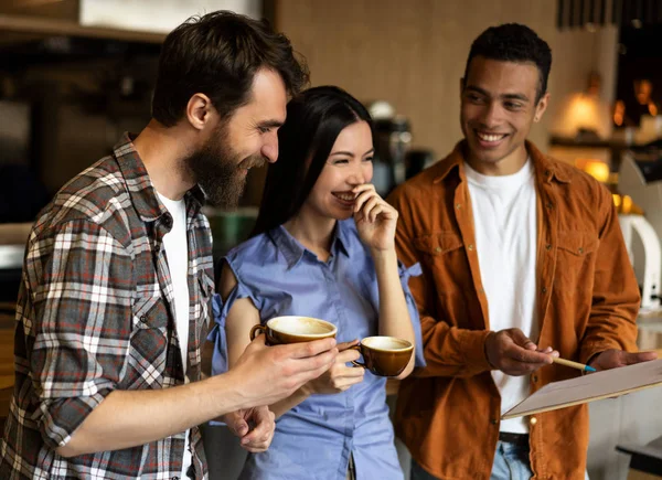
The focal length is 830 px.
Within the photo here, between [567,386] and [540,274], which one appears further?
[540,274]

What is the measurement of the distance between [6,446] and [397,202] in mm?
1208

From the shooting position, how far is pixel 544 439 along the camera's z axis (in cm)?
214

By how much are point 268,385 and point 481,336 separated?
0.81 meters

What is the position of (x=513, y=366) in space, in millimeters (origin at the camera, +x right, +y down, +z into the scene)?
(431, 299, 1946)

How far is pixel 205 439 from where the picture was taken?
2.24 meters

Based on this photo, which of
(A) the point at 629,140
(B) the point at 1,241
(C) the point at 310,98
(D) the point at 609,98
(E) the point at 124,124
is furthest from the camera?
(D) the point at 609,98

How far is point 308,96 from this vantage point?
6.47 feet

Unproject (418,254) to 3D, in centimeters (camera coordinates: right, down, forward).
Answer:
(24, 4, 223)

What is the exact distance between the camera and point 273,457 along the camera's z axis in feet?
6.00

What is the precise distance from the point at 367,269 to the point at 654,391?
1328mm

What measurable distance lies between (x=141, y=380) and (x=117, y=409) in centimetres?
14

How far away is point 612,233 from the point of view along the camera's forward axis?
89.5 inches

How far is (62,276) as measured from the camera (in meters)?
1.28

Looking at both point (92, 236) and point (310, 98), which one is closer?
point (92, 236)

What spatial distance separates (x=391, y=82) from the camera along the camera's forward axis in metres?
6.31

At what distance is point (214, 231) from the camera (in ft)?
15.0

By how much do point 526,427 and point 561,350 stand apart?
0.72 feet

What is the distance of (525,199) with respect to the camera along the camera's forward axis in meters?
2.23

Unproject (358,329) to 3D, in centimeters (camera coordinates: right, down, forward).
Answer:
(6, 21, 195)

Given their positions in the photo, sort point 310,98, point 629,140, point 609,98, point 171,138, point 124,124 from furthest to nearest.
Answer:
point 609,98 → point 629,140 → point 124,124 → point 310,98 → point 171,138

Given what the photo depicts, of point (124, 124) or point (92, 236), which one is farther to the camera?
point (124, 124)

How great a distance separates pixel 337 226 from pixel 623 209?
1472 mm
